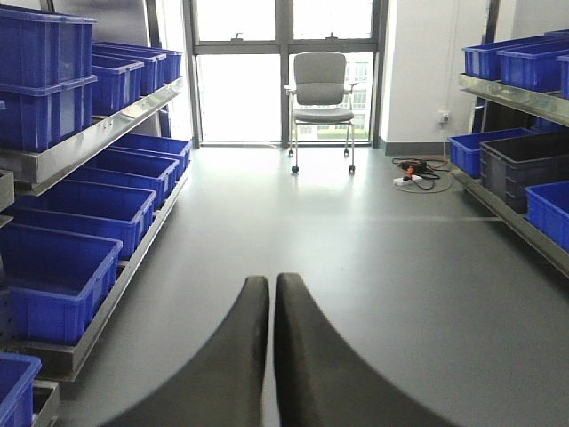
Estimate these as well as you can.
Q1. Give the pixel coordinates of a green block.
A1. Not in the image

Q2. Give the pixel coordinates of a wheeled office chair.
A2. 320,93

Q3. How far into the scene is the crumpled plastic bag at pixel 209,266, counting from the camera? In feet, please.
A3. No crumpled plastic bag visible

